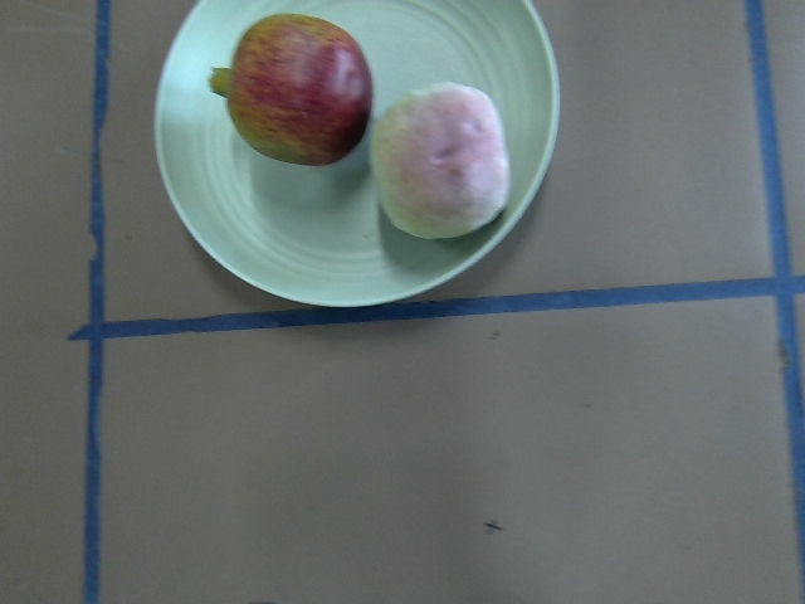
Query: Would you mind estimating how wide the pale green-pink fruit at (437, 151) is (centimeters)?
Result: 6.6
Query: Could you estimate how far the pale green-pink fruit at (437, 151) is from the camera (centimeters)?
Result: 27.7
